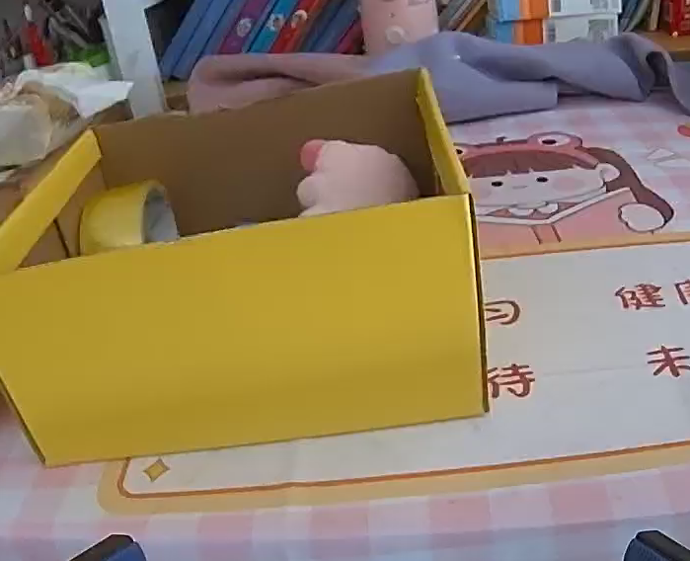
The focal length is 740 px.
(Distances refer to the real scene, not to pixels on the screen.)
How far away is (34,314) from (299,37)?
63.0 cm

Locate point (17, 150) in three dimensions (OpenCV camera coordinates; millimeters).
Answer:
(-332, -137, 687)

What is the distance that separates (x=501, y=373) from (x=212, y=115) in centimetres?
26.3

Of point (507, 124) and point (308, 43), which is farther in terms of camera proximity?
point (308, 43)

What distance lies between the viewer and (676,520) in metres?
0.280

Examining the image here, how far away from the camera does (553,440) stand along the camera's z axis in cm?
33.0

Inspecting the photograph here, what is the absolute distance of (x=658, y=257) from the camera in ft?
1.481

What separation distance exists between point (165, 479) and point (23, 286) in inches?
4.64

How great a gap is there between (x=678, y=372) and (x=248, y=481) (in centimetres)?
22.6

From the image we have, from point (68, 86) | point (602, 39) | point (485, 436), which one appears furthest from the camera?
point (602, 39)

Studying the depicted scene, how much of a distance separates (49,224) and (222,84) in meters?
0.385

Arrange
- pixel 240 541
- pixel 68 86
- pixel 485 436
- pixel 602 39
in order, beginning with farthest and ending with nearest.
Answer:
pixel 602 39
pixel 68 86
pixel 485 436
pixel 240 541

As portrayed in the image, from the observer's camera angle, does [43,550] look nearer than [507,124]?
Yes

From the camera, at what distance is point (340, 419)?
351 millimetres

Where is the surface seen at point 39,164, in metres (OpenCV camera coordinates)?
(-0.309, -0.122, 0.696)

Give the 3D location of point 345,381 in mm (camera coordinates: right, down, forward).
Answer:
(0, 47, 339)

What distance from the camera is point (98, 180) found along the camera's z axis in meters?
0.495

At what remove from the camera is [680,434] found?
1.041 ft

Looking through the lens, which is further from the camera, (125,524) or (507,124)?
(507,124)

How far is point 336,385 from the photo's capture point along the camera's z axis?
34.0 cm

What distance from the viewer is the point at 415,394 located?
1.127 feet

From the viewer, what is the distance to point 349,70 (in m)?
0.709

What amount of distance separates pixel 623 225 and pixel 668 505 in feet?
0.852
